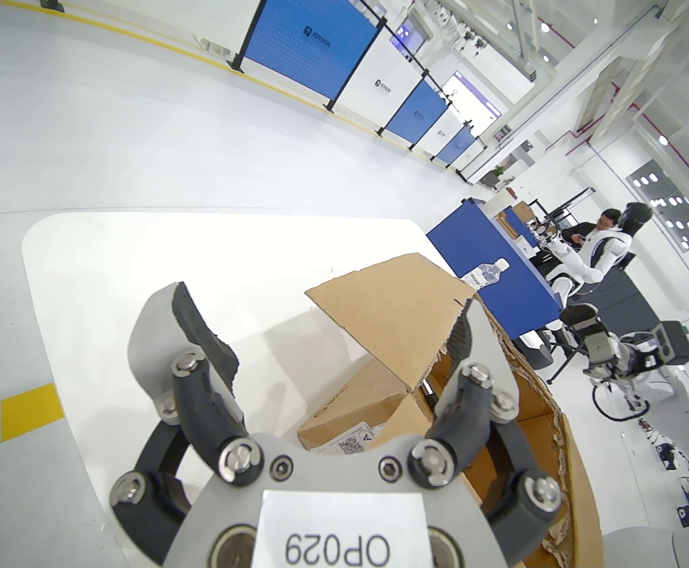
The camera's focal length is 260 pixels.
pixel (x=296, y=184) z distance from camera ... 1.9 metres.
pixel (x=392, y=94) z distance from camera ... 3.7 metres.
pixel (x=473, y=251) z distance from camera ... 1.1 metres.
